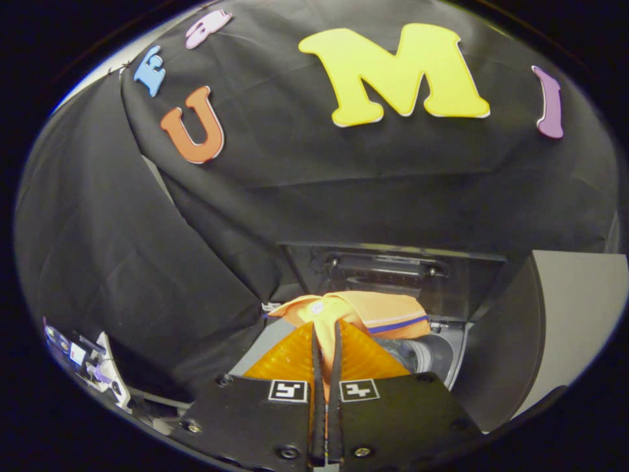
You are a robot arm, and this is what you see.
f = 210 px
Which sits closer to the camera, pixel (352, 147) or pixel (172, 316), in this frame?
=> pixel (352, 147)
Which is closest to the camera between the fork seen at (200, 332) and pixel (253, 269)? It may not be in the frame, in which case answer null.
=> null
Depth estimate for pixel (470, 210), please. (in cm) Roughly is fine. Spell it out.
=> forty-eight centimetres
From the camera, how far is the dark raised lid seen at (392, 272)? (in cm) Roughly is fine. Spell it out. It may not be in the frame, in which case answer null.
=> twenty-eight centimetres
